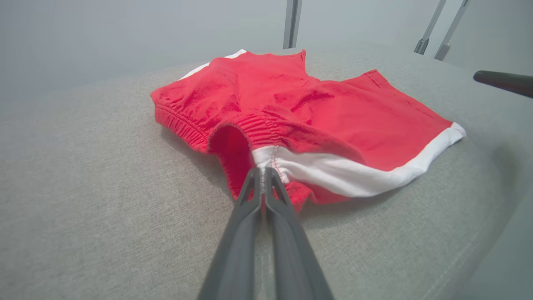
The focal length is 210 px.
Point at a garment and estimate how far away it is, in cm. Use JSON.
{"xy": [328, 140], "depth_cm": 12.9}
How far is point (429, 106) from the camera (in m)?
0.300
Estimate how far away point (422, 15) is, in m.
1.054
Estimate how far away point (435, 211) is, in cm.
18.1
